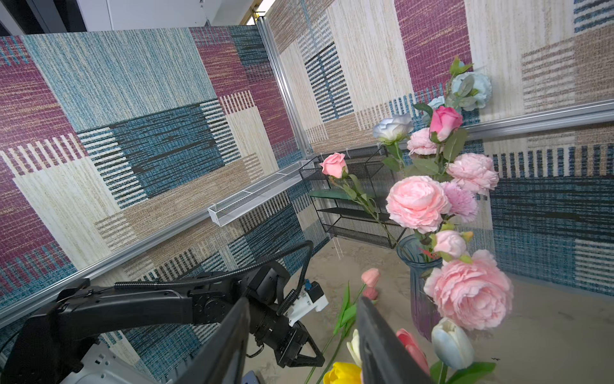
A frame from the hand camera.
In terms of distance from the camera, does the spot at pixel column 337, row 135 exceed the spot at pixel column 131, row 258?
Answer:
Yes.
quick q: the spot at pixel column 461, row 165 under 20cm from the cam?
Answer:
No.
Measure the spot at pixel column 131, row 258 to the spot at pixel column 461, row 165, straight line. I need it in cm.
Answer:
Around 85.6cm.
Let me check the distance from the spot at pixel column 132, row 148 to the spot at pixel column 322, row 250. I need it in cm.
Answer:
Around 78.9cm.
Quick one: the spot at pixel column 473, row 366 or the spot at pixel column 190, row 81, which is farther out from the camera?
Answer:
The spot at pixel column 190, row 81.
Tell me how far into the scene the spot at pixel column 132, row 148 sits, measured from the camera. I need it in cm.
Answer:
Around 62.9cm.
Now find how far the spot at pixel column 337, row 135 is from the spot at pixel column 473, row 366. I need it in cm.
Answer:
Around 72.7cm.
Looking at this photo, what's the depth of the spot at pixel column 322, row 250? I need it in cm.
Answer:
Around 99.9cm.
